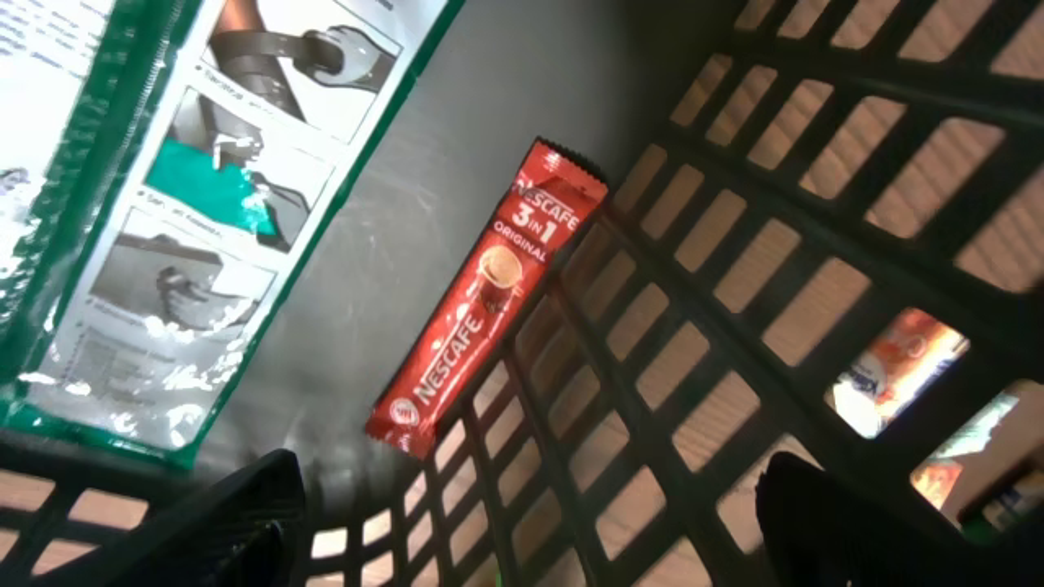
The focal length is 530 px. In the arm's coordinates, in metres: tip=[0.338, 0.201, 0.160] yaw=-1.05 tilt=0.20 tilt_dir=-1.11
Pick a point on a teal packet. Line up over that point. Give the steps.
Teal packet: pixel (201, 113)
Spot straight below the gripper: (456, 225)
Offset right in the image ≈ -0.081 m
Offset up in the image ≈ 0.048 m
Image right, in the arm's axes = (cos(yaw), sin(yaw)) = (cos(-1.05), sin(-1.05)) = (0.498, -0.867)
Image up, in the arm's axes = (-sin(yaw), cos(yaw)) = (0.867, 0.498)
Move = offset right · image right + offset up · image up = -0.081 · (0.498, -0.867) + 0.048 · (0.867, 0.498) = (0.001, 0.094) m
New position = tip + move = (0.338, 0.201) + (0.001, 0.094) = (0.339, 0.295) m
Distance to move = √(0.001² + 0.094²) = 0.094 m
Lined up before moving (within 0.02 m)? 0.094 ≥ 0.02, so no
